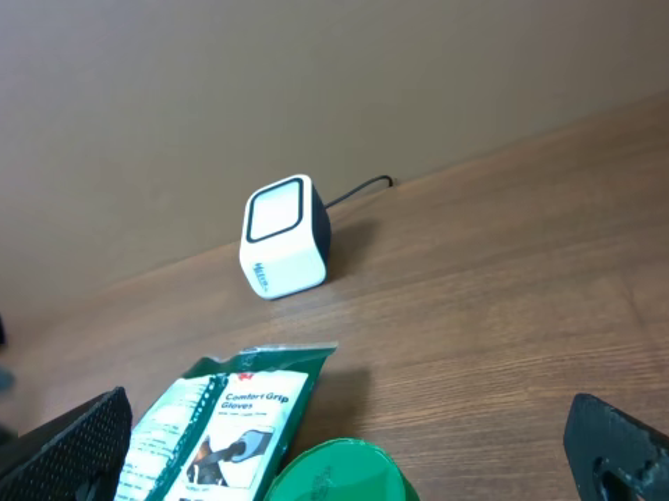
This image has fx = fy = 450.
What depth does the camera see the spot at (172, 263) at?
=> 75.4 cm
From the camera, how far is the spot at (350, 45)?
=> 52.5 cm
What's the range from the camera to the spot at (331, 46)?
=> 53.0 cm
Determine whether the spot at (271, 80) is located at a distance greater than 100 cm from the camera.
=> No
Can you tell how far the spot at (584, 105) is from the camera?
=> 51.7 cm
How far does the spot at (584, 105) sit from the spot at (271, 80)?
=> 37.7 cm
